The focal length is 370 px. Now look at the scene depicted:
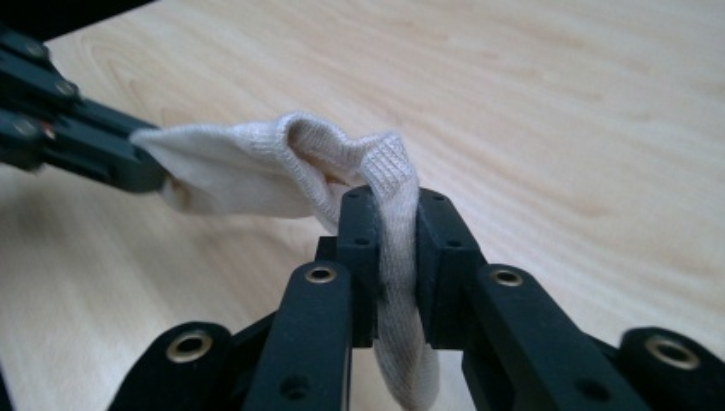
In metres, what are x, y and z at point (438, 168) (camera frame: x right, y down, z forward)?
(0.046, -0.022, 0.225)

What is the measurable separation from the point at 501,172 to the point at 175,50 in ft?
0.99

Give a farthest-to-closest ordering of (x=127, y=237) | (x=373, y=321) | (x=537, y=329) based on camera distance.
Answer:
(x=127, y=237), (x=373, y=321), (x=537, y=329)

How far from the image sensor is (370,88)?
28.1cm

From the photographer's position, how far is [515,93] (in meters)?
0.27

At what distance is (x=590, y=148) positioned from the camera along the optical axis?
230 millimetres

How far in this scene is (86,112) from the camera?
0.504 ft

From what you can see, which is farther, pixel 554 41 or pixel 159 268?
pixel 554 41

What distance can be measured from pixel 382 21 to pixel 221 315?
296 mm

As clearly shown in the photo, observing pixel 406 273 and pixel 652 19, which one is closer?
pixel 406 273

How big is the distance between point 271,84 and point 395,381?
0.25 m

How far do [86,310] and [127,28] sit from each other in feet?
1.03

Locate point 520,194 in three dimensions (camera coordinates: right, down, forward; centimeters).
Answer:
(9.0, -0.6, 21.0)

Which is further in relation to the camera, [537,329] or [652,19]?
[652,19]

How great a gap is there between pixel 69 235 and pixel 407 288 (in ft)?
0.70

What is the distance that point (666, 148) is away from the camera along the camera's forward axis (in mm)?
227

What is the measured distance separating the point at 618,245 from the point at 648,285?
2.2 centimetres

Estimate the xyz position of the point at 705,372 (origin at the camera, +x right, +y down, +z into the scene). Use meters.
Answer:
(0.047, 0.023, 0.051)

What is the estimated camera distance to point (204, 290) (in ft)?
0.60

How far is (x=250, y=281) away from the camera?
0.18 meters

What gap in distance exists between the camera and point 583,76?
27.8cm

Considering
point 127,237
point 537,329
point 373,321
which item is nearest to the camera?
point 537,329

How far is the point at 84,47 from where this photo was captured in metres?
0.35
